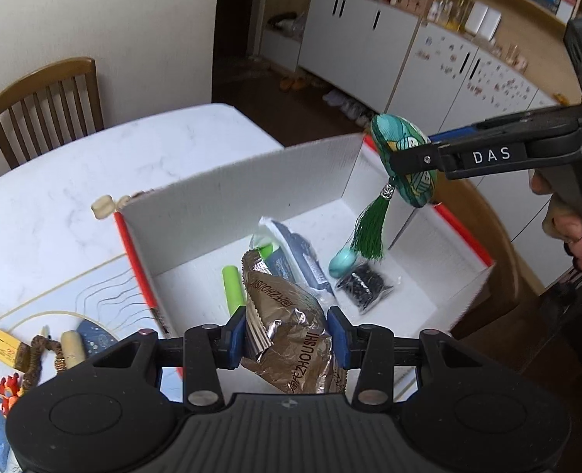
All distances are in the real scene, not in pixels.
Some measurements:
Find the distance between pixel (82, 193) and pixel (475, 168). Reply in plain English.
The Euclidean distance from pixel (82, 193) to pixel (475, 168) measures 44.7 centimeters.
From the camera's point of view, is pixel (461, 164) more than 5.9 centimeters away? True or false?
true
Can you tell how far pixel (309, 351) is from the camera? Reply in plain English.
Looking through the camera, pixel (309, 351) is about 12.7 centimeters away.
Is it pixel (297, 195) or pixel (475, 168) that's farther from the camera? Reply in plain English.
Of pixel (297, 195) and pixel (475, 168), the more distant from the viewpoint is pixel (297, 195).
